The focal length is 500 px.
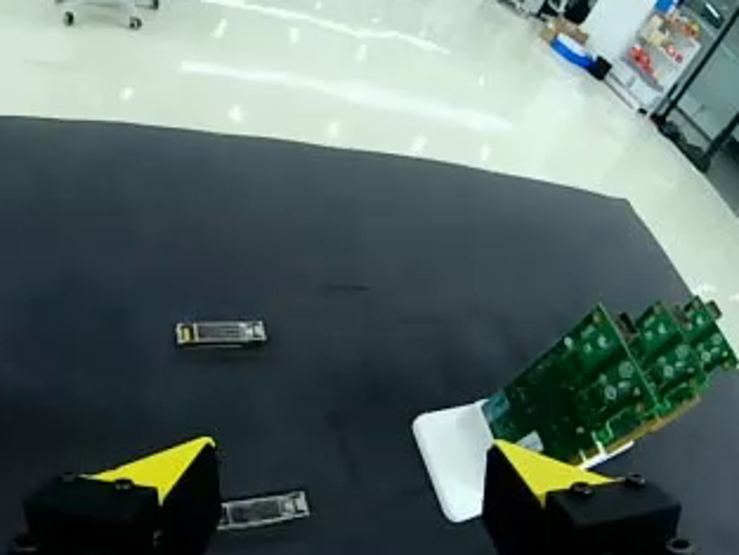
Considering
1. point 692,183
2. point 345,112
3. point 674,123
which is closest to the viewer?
point 345,112

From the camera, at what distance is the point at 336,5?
326.7 cm

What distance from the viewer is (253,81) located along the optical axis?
2106mm

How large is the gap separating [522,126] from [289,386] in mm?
3182

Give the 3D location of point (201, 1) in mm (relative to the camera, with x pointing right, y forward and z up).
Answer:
(-992, 2496, 1628)

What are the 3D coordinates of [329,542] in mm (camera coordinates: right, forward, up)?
(-22, 253, -150)

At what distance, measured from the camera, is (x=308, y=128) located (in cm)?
201.9

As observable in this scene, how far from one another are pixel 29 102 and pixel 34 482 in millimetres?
1796

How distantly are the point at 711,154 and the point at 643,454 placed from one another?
5735mm

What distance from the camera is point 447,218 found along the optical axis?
0.512 meters

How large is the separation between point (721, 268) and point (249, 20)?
374.2 centimetres

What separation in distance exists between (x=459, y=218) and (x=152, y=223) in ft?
1.031

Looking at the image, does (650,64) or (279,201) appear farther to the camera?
(650,64)

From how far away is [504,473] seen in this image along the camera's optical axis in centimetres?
10.5

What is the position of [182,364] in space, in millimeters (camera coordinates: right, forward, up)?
(-114, 286, -54)

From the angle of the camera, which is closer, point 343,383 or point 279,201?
point 343,383

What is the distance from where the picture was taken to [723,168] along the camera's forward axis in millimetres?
4486

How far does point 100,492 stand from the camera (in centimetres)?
7.7

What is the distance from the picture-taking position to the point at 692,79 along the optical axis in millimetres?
4793

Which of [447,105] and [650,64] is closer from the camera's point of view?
[447,105]

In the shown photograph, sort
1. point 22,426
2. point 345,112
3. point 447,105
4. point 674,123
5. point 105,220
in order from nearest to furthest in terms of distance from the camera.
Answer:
point 22,426, point 105,220, point 345,112, point 447,105, point 674,123

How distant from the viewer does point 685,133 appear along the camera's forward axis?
16.038 ft

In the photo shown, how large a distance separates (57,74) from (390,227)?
1.861m
